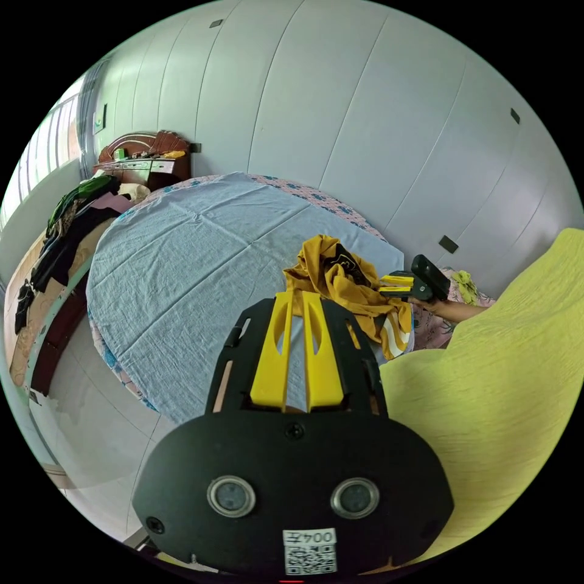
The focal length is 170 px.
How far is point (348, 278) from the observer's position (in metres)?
0.544

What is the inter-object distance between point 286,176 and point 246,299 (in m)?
1.233

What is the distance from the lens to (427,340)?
3.637 feet

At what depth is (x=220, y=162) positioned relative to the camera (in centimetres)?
120.7

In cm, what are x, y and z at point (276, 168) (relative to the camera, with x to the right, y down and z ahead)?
(-14.0, -104.4, 117.1)

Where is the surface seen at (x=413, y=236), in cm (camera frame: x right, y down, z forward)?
(101.5, -51.3, 119.6)

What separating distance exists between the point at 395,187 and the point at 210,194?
1.256 metres

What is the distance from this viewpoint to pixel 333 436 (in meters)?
0.044

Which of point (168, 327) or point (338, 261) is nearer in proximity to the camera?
point (168, 327)

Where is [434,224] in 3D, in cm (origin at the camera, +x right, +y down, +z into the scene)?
(114.3, -58.6, 104.3)

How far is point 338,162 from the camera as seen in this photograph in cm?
100.3

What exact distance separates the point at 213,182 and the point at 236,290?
860 millimetres

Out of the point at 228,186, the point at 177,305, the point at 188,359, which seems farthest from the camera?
the point at 228,186

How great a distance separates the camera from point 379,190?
105.5 cm

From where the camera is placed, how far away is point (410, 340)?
1.823 ft

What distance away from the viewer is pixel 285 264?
596 millimetres

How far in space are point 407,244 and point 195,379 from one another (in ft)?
5.473

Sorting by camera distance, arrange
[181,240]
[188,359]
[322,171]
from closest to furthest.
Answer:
1. [188,359]
2. [181,240]
3. [322,171]

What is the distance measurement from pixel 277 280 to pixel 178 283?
1.016 feet

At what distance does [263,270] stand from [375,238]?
0.737m

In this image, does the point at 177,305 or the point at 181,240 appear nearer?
the point at 177,305

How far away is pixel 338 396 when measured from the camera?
0.061 meters

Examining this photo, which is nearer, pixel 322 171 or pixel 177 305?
pixel 177 305
